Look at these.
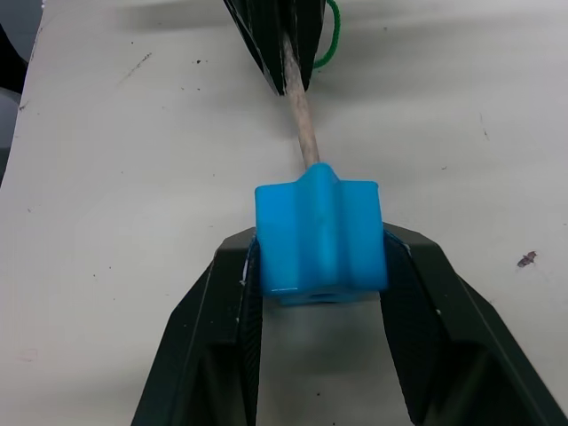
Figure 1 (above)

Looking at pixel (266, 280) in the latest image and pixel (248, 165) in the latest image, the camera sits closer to pixel (266, 280) in the latest image.
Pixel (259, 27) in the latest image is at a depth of 97 millimeters.
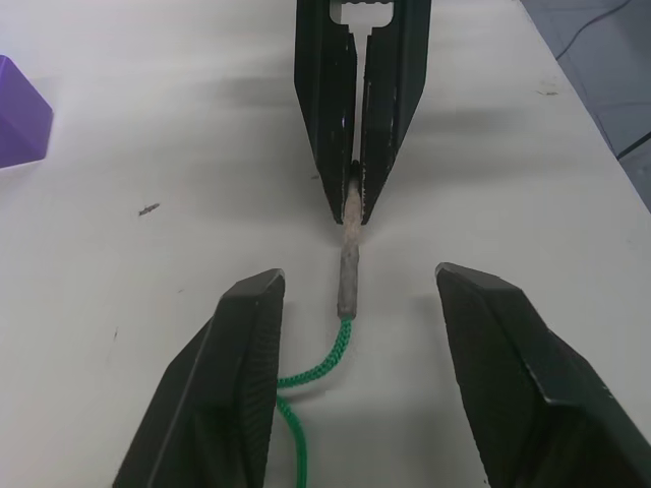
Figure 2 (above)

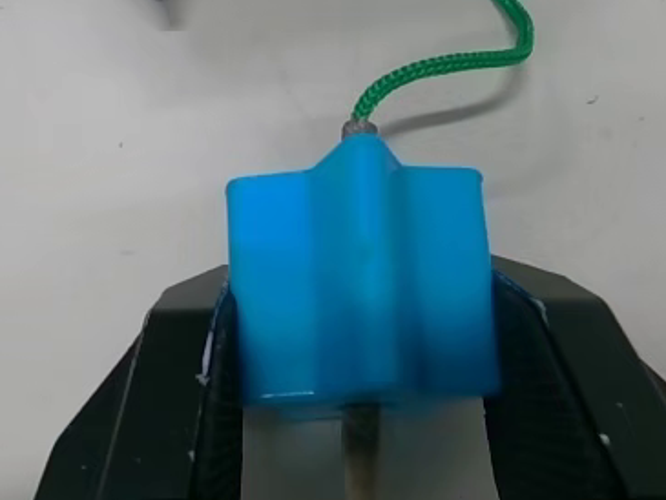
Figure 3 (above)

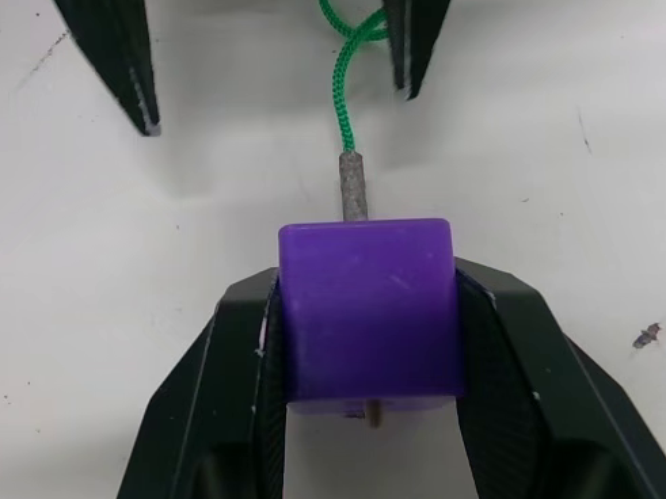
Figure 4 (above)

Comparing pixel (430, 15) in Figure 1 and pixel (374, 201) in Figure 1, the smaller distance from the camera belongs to pixel (374, 201) in Figure 1.
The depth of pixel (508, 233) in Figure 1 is 102 millimeters.
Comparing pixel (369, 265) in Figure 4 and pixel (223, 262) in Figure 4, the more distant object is pixel (223, 262) in Figure 4.
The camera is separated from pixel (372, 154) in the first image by 113 millimeters.
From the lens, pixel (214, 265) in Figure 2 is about 126 millimeters away.
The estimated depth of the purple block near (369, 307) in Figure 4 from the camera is 81 millimeters.
